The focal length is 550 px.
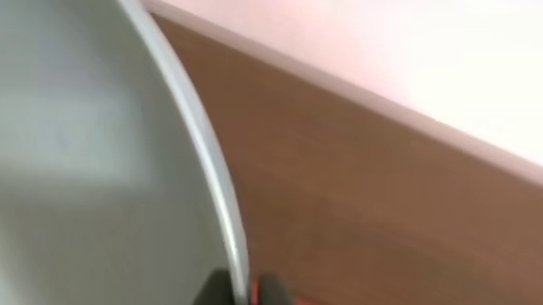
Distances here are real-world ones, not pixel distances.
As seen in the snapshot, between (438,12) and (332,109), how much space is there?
0.407 ft

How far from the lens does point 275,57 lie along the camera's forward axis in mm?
509

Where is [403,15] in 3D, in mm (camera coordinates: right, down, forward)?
(116, -121, 478)

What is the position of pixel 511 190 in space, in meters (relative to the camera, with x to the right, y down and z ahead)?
(0.221, 0.033, 0.518)

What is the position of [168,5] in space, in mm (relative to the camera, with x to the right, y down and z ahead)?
(-98, -140, 502)

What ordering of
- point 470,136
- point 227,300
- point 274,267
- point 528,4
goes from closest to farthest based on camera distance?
point 227,300 < point 274,267 < point 528,4 < point 470,136

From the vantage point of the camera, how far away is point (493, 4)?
452 millimetres

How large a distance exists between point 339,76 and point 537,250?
0.753ft

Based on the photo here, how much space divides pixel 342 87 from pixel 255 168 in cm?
14.5

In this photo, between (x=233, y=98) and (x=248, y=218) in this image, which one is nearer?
(x=248, y=218)

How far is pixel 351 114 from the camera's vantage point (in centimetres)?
50.0

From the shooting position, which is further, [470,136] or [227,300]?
[470,136]

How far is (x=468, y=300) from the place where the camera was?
42.4cm

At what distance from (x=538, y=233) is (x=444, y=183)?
9.2cm

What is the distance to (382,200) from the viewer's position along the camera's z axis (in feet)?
1.482

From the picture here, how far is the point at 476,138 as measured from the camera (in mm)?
549

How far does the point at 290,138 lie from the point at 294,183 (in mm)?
44

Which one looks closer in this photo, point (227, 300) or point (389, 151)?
point (227, 300)

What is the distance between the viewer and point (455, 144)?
1.742 feet

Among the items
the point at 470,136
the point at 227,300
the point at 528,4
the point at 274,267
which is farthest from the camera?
the point at 470,136

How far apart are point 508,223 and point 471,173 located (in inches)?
2.08

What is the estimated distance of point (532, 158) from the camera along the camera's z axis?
1.834ft

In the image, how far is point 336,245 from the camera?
1.341 feet
